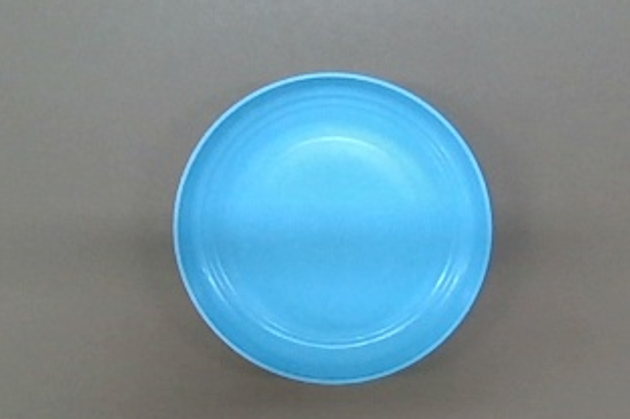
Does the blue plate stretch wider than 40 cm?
No.
